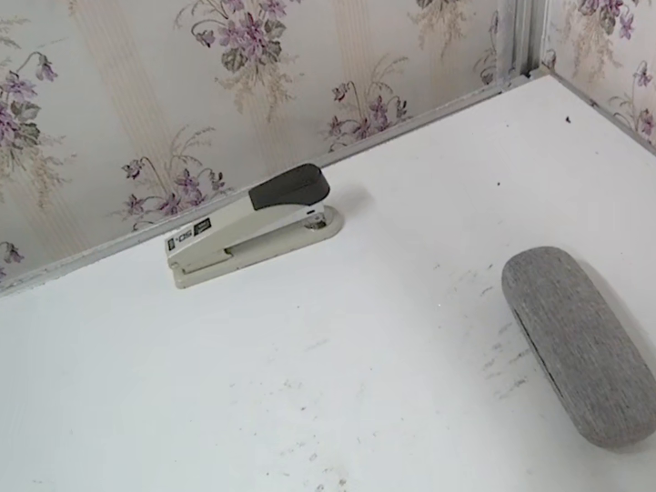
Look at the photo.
Could you check which is nearer to the camera, the stapler at <279, 216> or the grey case at <607, 386>?

grey case

Distance between the stapler at <279, 216> and the grey case at <607, 386> please
Use cm. Number only.

29.6

Estimate the grey case at <607, 386>'s real width, not how big it looks in the image. Use cm. Number only.

6.3

How long is the grey case at <607, 386> from one end to the other? Use cm. Number only.

15.6

